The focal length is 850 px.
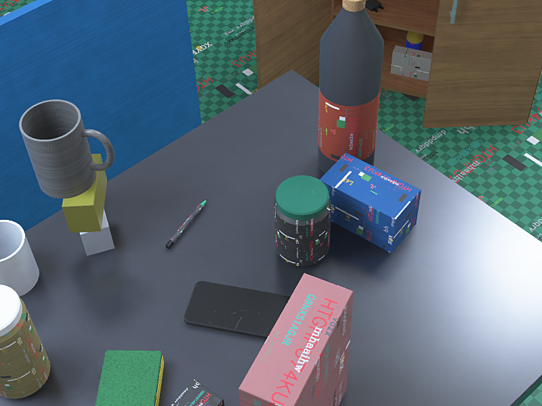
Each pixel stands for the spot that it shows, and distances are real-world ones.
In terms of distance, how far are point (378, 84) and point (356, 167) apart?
4.85 inches

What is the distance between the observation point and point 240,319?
114.8cm

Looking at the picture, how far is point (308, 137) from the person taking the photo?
1386 millimetres

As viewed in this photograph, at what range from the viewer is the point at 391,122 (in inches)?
98.21

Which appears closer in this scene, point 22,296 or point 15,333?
point 15,333

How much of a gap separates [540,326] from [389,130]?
4.562 ft

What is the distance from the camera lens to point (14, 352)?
1013mm

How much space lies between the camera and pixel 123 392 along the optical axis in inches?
41.72

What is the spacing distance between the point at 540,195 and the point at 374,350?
1330mm

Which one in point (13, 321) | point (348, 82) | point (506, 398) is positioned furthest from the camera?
point (348, 82)

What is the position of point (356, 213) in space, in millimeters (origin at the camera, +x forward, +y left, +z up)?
(1214, -122, -15)

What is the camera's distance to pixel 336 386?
1.010 meters

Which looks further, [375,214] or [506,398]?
[375,214]

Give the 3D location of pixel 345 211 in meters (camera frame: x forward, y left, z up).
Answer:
(1.228, -0.107, -0.012)

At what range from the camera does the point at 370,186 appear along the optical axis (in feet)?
3.961

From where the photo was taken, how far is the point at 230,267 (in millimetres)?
1216

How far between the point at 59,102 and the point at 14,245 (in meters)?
0.227

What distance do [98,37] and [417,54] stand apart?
1.228m

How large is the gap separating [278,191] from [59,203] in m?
0.760

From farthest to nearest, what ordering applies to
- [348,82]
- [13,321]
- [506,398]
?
[348,82], [506,398], [13,321]

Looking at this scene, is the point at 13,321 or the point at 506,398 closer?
the point at 13,321

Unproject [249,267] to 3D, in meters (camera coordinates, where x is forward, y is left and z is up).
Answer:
(1.215, 0.030, -0.092)

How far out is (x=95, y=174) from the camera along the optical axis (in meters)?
1.189
